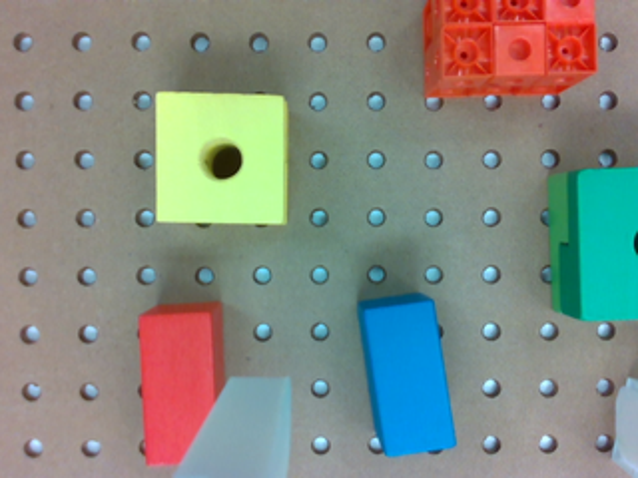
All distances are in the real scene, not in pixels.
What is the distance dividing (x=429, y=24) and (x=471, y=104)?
39 millimetres

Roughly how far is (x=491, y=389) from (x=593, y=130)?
0.123 m

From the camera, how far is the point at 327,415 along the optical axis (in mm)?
272

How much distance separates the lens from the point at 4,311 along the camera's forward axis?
0.881ft

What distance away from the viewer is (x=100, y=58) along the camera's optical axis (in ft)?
0.873

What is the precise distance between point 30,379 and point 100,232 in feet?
0.234

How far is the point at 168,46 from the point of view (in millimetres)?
266

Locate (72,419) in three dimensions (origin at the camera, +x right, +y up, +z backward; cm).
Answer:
(-10.8, -8.0, -27.0)

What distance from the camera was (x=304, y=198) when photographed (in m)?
0.269

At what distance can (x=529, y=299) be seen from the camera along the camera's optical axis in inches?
10.70

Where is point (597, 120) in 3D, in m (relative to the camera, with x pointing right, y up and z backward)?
(0.121, 0.051, -0.270)

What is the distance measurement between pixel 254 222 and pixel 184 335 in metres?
0.052

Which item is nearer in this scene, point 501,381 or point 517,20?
point 517,20

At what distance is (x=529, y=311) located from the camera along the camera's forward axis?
0.272 meters

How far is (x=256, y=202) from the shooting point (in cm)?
23.8

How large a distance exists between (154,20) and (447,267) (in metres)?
0.167

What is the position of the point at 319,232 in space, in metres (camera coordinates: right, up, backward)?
(0.000, 0.003, -0.269)

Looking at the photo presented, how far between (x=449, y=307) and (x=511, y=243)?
1.54 inches

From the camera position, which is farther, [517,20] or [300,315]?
[300,315]

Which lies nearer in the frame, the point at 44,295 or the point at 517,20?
the point at 517,20

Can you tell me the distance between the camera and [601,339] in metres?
0.273
